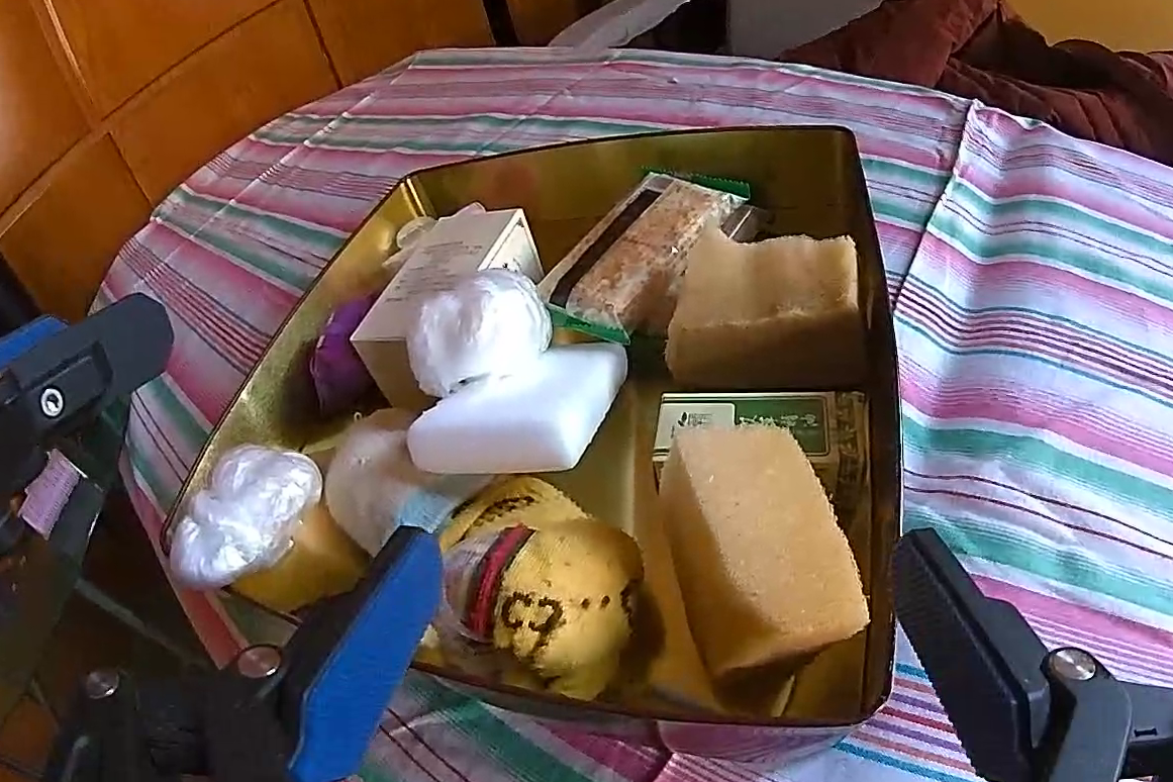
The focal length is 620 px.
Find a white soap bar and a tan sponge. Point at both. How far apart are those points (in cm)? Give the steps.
White soap bar: at (534, 419), depth ~ 19.4 cm
Tan sponge: at (765, 566), depth ~ 14.1 cm
Gap across the image ~ 7.2 cm
Depth gap = 19.4 - 14.1 = 5.3 cm
Distance = sqrt(gap across the image**2 + depth gap**2) = sqrt(7.2**2 + 5.3**2) = 8.9 cm
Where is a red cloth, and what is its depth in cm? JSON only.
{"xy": [950, 36], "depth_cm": 48.1}
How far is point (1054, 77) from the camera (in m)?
0.45
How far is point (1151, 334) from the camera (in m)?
0.24
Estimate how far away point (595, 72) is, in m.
0.55
